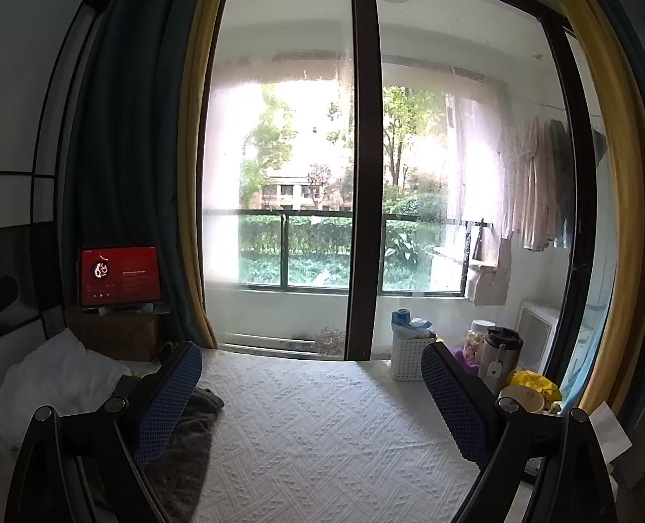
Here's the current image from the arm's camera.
Operator: Given the spot at pixel (85, 141) and the spot at pixel (278, 451), return the one closer to the camera.
Robot: the spot at pixel (278, 451)
Operator: I'm checking: the spot at pixel (323, 345) further than 140 cm from the camera? (yes/no)
Robot: no
Operator: how much behind the spot at pixel (476, 409) is the spot at pixel (218, 205)
No need to be exact.
Robot: 66 cm
Operator: Judging from the image, how far is the spot at pixel (344, 95) from the spot at pixel (224, 253)? No need to be exact.
Robot: 55 cm
Operator: The spot at pixel (85, 141) from the spot at pixel (476, 409), distance? No need to be exact.
Robot: 96 cm
Operator: Please report the distance between the lens and the spot at pixel (344, 95). No need to be exact.
Robot: 69 cm
